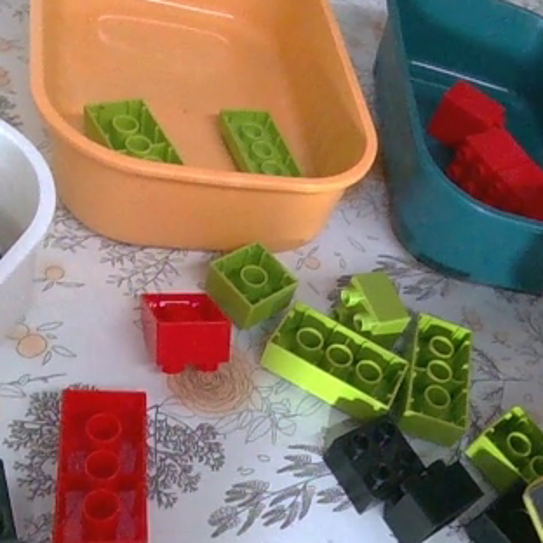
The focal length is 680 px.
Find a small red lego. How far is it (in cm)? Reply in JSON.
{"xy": [469, 112], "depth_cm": 45.9}
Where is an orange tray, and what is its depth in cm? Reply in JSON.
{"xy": [190, 33], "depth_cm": 44.9}
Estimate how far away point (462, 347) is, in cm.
36.0
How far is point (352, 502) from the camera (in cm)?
30.5
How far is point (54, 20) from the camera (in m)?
0.366
